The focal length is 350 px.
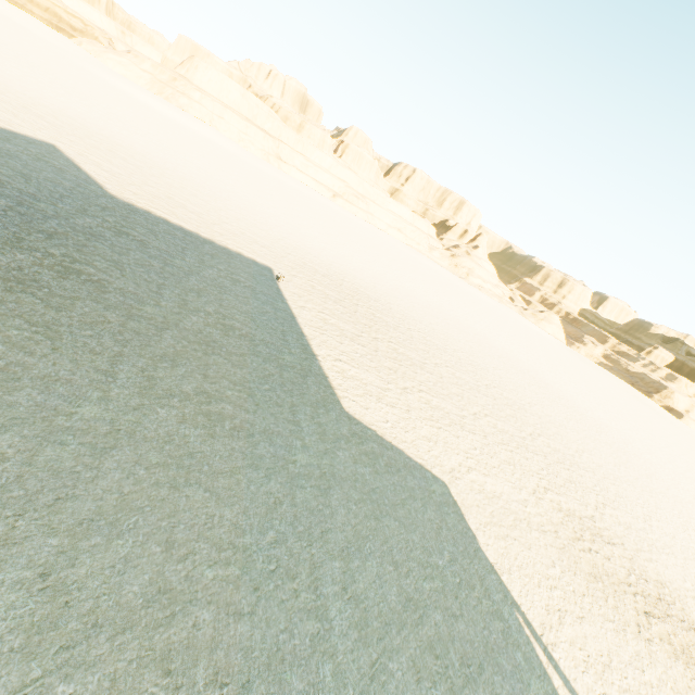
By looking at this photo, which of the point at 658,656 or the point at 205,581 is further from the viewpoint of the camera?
the point at 658,656

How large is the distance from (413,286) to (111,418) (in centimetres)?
3314

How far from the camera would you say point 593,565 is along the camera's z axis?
30.7ft

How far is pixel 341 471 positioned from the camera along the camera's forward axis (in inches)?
286

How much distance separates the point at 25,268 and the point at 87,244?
2386 mm

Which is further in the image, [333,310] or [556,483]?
[333,310]

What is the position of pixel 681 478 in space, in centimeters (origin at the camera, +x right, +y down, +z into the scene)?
(2461, 964, 2561)

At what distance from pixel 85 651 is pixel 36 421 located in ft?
9.99

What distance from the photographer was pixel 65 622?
3.43 m

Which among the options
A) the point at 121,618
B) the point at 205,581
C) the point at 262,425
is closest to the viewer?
the point at 121,618

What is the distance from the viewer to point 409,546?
21.5 feet

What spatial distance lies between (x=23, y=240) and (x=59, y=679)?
8984 millimetres

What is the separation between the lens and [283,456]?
6.78 metres

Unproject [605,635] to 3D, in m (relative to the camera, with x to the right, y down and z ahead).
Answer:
(5.43, 6.07, 7.31)

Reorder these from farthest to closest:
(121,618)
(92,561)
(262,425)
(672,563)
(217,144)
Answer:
(217,144), (672,563), (262,425), (92,561), (121,618)

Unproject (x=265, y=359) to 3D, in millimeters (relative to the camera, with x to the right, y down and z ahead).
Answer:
(-2203, 336, 9336)

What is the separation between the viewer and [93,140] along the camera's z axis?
18.5 m

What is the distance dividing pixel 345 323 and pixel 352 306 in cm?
287

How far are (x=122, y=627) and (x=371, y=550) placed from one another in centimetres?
373

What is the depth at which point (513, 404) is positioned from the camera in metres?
18.4

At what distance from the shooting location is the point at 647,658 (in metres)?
7.41

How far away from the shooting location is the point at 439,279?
5938cm

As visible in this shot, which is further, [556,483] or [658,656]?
[556,483]
